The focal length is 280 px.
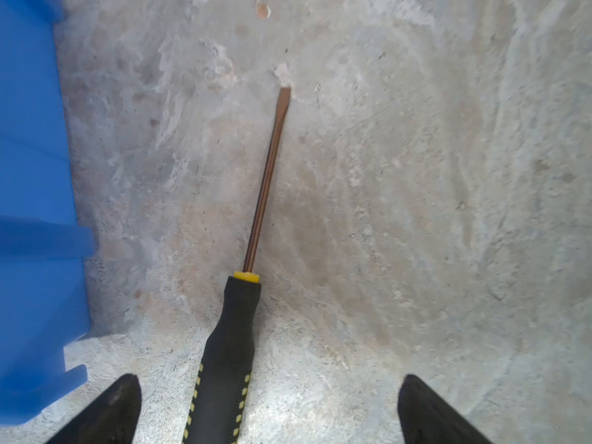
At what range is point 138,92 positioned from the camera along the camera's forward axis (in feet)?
0.51

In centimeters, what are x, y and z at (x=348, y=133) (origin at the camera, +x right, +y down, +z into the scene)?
(2.7, -4.4, 15.1)

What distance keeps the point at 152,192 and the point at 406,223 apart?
13.8 centimetres

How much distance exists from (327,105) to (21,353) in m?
0.17

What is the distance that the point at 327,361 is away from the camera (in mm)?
147

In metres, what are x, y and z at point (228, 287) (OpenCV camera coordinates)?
(-0.034, 0.030, 0.137)

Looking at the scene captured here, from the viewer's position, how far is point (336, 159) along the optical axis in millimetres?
151

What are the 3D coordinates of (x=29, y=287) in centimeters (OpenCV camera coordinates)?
(-11.7, 2.7, 11.3)

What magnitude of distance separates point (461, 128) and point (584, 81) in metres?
0.06

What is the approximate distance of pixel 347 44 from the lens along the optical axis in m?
0.15

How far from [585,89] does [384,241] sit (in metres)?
0.12

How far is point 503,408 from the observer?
143 millimetres

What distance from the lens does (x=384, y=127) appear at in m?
0.15

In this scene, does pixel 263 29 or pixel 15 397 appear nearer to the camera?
pixel 15 397

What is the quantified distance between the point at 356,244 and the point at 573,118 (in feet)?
0.39

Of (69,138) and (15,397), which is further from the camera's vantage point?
(69,138)

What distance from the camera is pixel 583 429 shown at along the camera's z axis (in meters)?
0.14

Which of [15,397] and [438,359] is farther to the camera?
[438,359]

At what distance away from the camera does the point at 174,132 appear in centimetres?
15.4

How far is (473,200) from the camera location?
14.8 cm

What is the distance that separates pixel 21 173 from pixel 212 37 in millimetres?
117
